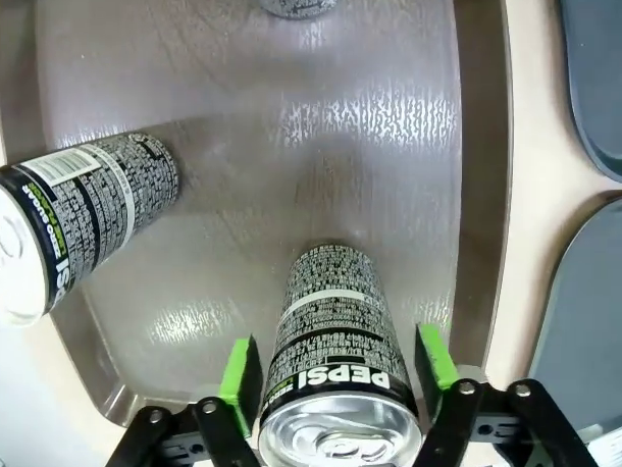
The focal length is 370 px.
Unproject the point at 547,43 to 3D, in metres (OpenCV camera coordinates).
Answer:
(0.134, -0.109, 0.160)

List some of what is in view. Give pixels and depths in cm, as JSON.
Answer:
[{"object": "Pepsi can", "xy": [333, 331], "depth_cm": 12.5}, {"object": "brown tray", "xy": [246, 108], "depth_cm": 18.1}]

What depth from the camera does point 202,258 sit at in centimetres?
21.3

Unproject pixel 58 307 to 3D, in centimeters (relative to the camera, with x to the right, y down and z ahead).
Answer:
(-17.7, 5.1, 21.4)

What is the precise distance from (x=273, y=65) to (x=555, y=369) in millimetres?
297

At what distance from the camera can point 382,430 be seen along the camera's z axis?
0.328 ft

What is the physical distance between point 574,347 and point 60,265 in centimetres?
32.5

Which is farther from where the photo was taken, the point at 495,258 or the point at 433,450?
the point at 495,258

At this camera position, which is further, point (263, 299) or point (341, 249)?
point (263, 299)

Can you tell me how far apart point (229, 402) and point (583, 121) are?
0.233m

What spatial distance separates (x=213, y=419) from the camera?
0.091 meters

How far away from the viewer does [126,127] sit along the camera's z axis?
0.187m

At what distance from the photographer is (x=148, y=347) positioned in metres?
0.241

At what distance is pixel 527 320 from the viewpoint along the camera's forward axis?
22.3cm

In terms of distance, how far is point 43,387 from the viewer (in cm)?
27.9

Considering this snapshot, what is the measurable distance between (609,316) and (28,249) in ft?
1.150

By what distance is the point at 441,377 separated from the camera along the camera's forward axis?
0.104m

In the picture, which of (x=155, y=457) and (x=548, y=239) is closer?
(x=155, y=457)
